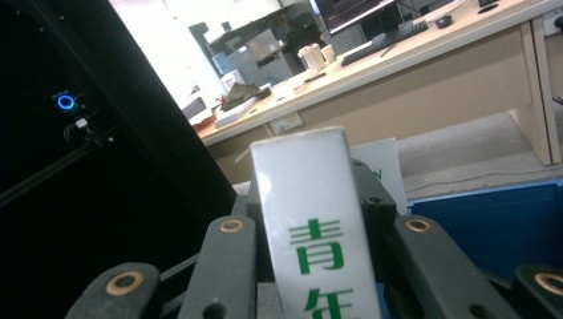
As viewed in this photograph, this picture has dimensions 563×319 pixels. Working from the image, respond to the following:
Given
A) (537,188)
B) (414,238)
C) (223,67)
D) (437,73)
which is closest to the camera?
(414,238)

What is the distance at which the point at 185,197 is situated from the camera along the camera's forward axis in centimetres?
154.6

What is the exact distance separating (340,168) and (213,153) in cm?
189.8

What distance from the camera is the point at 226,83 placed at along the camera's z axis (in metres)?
4.782

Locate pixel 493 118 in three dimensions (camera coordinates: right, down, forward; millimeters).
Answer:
(1274, -244, 1720)

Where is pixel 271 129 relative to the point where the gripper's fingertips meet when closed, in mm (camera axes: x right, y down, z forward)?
(-63, -176, 1523)

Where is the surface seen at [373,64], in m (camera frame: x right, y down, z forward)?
(0.409, -0.421, 1.272)

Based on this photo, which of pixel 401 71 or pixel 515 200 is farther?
pixel 401 71

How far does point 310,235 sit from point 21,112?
147.6 cm

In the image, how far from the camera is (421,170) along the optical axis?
1.653m

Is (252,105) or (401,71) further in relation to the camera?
(252,105)

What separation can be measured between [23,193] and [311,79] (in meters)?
1.369

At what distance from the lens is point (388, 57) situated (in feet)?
4.099

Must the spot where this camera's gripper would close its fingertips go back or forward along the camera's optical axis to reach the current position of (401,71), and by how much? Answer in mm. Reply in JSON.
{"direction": "forward", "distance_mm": 1121}

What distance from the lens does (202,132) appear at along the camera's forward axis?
1948 mm

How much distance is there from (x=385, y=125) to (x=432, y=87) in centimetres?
26.3

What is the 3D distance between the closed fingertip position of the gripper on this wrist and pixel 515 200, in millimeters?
150

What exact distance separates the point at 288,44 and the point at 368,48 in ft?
10.846

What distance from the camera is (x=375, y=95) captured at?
132.5 centimetres

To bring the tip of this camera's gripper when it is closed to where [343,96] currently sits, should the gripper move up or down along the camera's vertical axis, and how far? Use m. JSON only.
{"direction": "up", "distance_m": 0.309}

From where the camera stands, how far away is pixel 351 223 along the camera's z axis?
7.0 centimetres

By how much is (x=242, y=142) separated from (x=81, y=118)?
0.830 metres

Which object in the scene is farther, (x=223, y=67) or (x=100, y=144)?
(x=223, y=67)

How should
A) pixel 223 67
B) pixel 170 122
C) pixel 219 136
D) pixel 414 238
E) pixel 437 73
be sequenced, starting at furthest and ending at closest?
pixel 223 67
pixel 219 136
pixel 170 122
pixel 437 73
pixel 414 238

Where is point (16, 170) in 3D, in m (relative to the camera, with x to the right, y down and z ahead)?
(-0.989, 0.042, 1.071)

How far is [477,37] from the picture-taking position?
1.072 meters

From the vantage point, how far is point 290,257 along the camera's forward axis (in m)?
0.070
